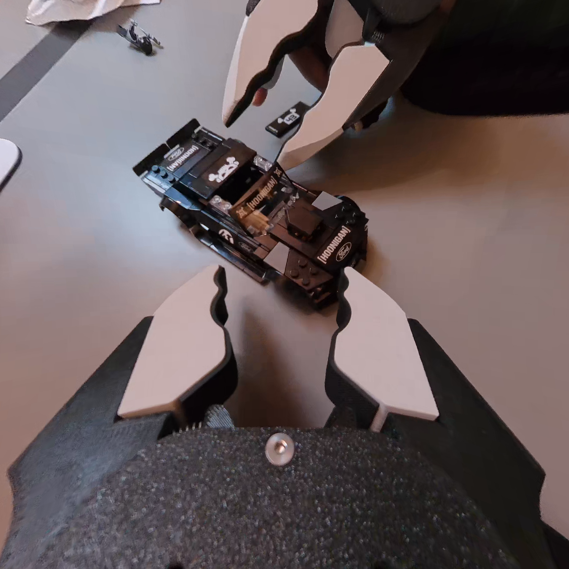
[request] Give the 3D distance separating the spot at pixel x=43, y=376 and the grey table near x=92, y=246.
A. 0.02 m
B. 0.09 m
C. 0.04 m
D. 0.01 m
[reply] B. 0.09 m
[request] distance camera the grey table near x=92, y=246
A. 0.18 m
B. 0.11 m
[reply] A. 0.18 m
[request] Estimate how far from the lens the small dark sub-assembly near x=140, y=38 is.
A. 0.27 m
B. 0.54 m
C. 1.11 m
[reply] A. 0.27 m
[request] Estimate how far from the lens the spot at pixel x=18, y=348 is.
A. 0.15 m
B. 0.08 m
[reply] A. 0.15 m
